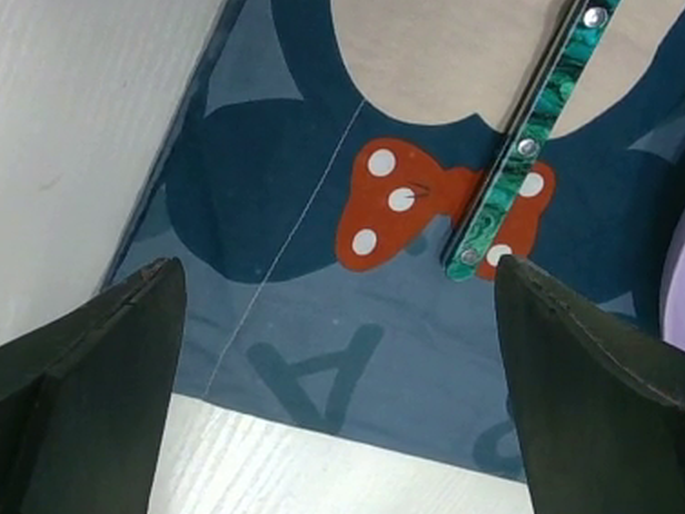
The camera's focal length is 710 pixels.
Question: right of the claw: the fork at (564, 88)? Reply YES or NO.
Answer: YES

